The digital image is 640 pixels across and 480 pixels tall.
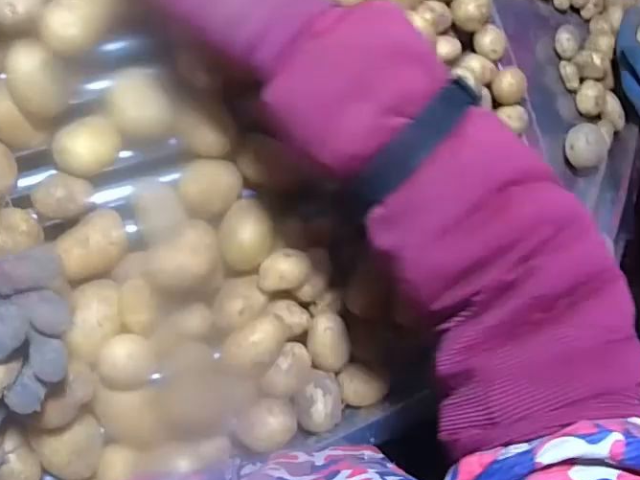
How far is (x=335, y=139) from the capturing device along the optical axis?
0.32 metres

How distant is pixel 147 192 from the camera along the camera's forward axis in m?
0.45

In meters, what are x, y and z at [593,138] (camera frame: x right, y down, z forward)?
(0.317, -0.099, 0.611)

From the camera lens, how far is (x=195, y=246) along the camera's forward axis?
40.2 cm

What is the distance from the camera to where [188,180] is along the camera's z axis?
449 mm

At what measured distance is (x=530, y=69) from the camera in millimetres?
673

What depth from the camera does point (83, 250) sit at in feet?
1.31

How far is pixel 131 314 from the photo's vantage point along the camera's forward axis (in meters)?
0.41

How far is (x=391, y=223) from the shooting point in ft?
1.04

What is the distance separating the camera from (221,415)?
0.45 metres
